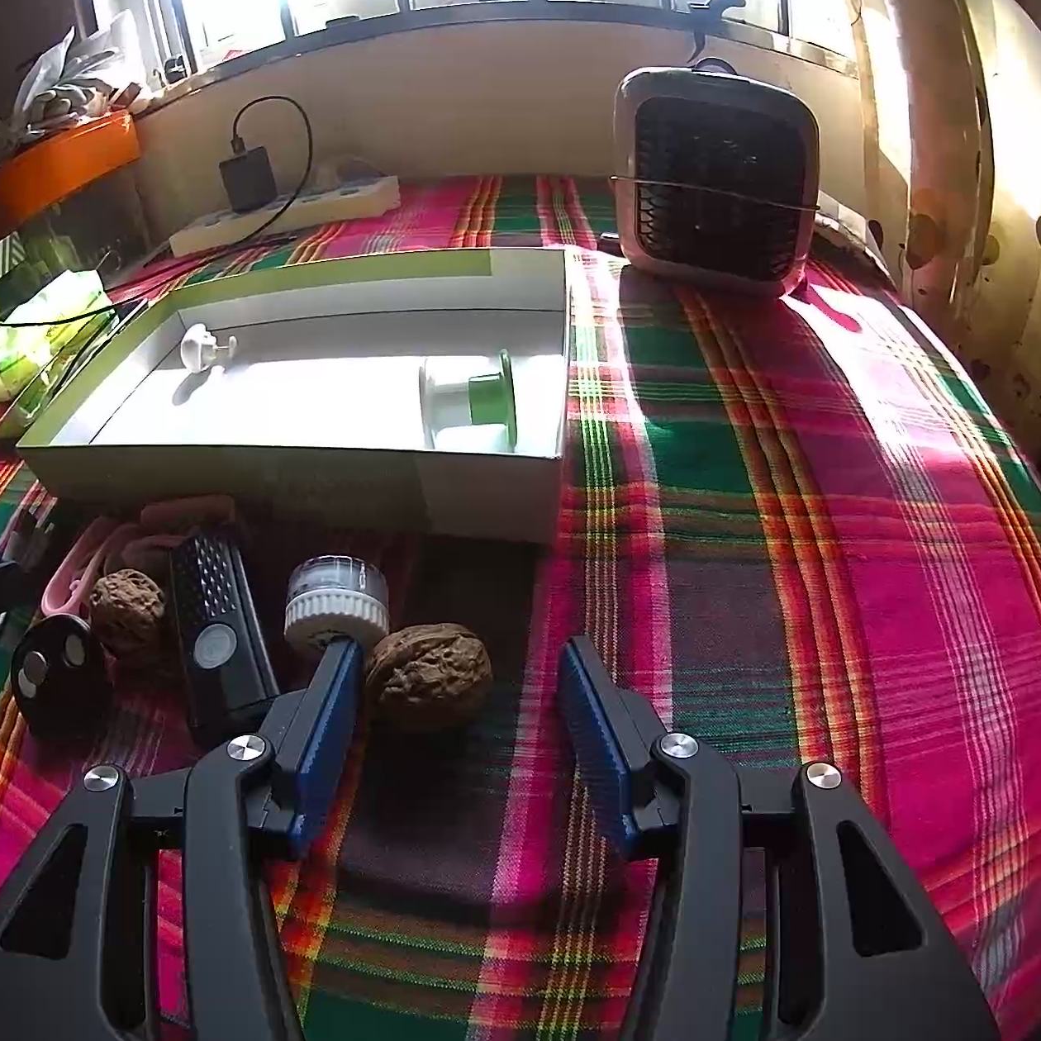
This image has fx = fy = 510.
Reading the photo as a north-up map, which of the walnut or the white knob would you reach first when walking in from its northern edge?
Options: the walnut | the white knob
the white knob
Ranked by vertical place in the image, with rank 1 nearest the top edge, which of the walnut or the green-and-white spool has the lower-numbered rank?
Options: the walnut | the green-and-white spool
the green-and-white spool
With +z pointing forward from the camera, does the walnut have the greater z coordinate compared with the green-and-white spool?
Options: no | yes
no
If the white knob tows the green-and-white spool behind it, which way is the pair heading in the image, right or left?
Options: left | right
left
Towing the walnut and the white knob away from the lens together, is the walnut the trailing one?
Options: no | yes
yes
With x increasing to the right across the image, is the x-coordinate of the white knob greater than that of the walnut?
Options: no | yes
no
